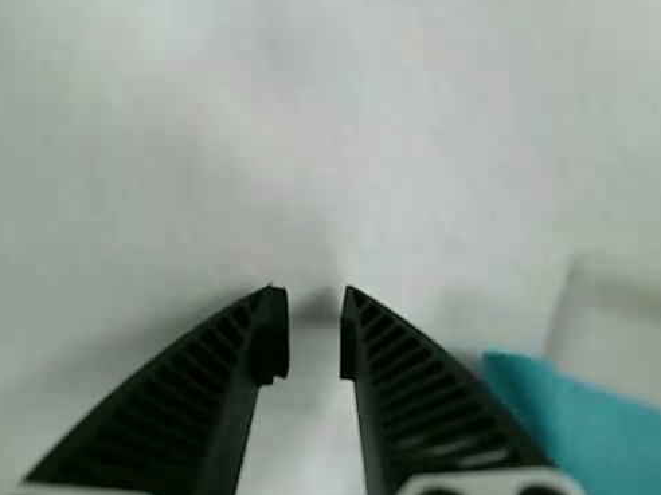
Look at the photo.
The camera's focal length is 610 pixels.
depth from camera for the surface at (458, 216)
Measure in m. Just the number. 0.137
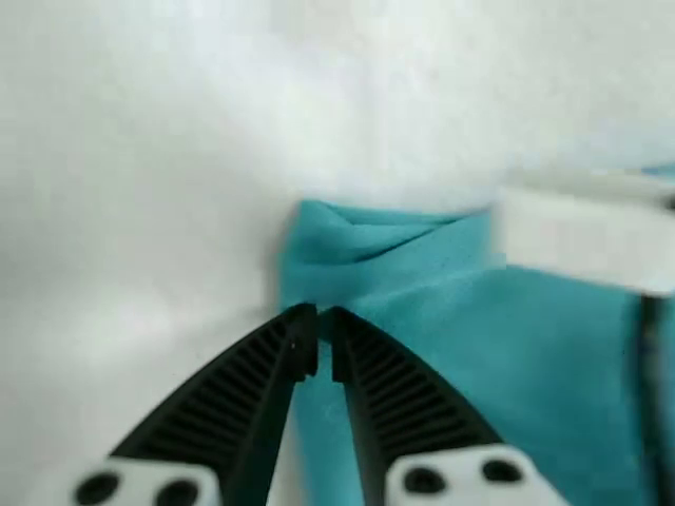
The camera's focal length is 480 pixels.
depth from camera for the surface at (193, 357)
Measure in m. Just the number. 0.171
